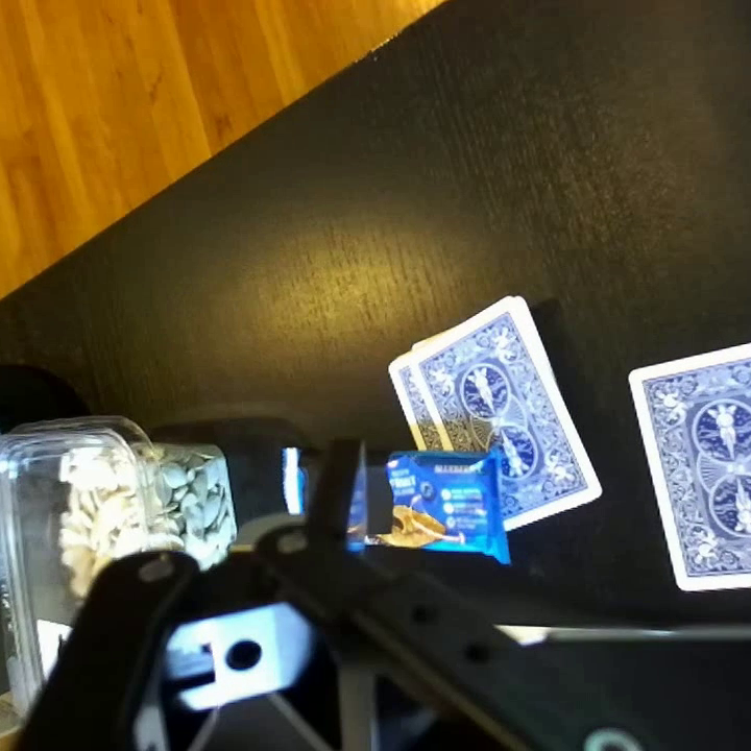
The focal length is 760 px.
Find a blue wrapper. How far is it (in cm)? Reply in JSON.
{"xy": [441, 483], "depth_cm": 34.2}
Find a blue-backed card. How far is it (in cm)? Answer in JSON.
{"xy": [724, 400], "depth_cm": 29.2}
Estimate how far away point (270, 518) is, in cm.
42.3
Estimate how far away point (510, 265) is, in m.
0.335
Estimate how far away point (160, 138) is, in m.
1.598
